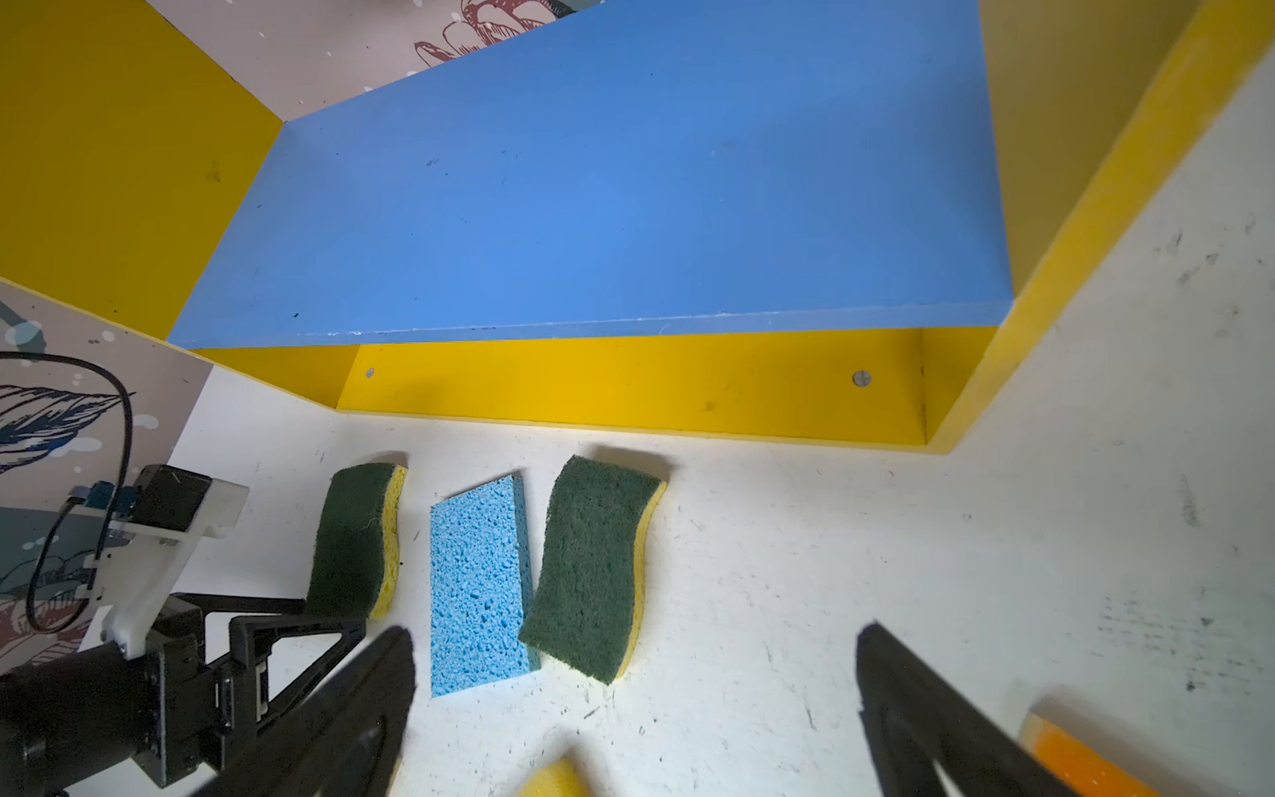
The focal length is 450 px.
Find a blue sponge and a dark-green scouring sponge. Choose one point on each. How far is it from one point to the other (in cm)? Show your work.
Blue sponge: pixel (480, 566), depth ~ 30.9 cm
Dark-green scouring sponge: pixel (582, 623), depth ~ 26.0 cm
Gap in the image plane ~ 7.7 cm
Depth gap = 30.9 - 26.0 = 4.9 cm
Distance = sqrt(gap in the image plane**2 + depth gap**2) = sqrt(7.7**2 + 4.9**2) = 9.1 cm
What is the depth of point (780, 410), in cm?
27.2
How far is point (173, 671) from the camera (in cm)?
22.8
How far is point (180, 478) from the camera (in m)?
0.260
